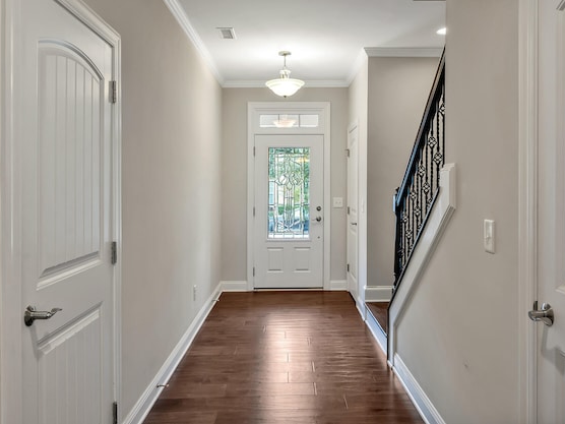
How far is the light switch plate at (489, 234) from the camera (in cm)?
162.6
